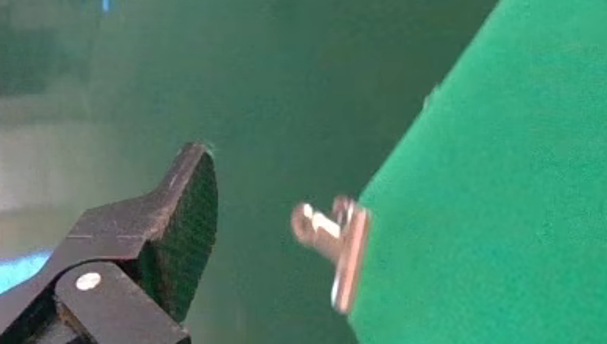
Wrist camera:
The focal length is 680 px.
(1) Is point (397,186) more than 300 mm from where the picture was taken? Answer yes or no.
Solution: Yes
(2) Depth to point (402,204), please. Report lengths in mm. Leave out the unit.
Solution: 409
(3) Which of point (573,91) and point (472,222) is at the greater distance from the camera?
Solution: point (472,222)
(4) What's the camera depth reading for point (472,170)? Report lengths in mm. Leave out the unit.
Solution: 354
